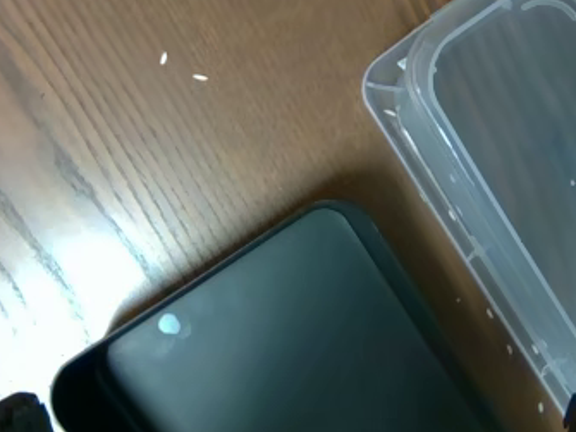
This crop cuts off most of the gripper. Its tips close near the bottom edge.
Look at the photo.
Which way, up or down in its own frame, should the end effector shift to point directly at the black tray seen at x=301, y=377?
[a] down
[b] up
[a] down
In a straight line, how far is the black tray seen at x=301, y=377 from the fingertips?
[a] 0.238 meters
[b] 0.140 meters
[a] 0.238 meters
